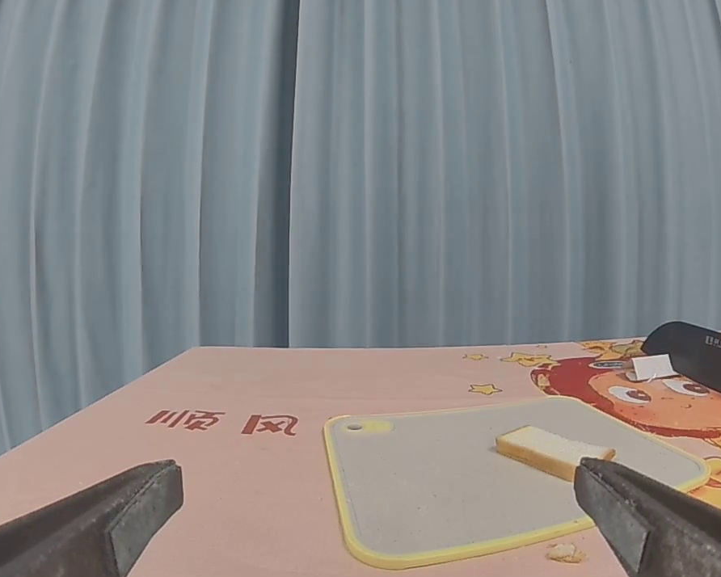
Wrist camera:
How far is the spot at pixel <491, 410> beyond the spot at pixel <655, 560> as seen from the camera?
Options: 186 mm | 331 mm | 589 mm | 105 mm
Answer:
331 mm
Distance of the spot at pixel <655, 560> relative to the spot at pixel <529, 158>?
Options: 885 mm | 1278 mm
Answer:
1278 mm
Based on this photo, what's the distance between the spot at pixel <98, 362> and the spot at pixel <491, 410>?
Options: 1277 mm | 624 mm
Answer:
1277 mm
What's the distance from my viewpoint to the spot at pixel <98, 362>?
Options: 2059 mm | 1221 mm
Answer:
1221 mm
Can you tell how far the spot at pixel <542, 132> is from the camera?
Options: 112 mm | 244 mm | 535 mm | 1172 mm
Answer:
1172 mm
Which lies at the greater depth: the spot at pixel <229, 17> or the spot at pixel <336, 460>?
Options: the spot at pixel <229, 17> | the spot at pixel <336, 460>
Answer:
the spot at pixel <229, 17>
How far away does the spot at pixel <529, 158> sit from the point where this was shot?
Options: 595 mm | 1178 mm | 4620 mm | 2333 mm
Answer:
1178 mm
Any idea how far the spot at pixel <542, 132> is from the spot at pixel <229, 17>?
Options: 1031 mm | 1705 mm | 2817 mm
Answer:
1031 mm
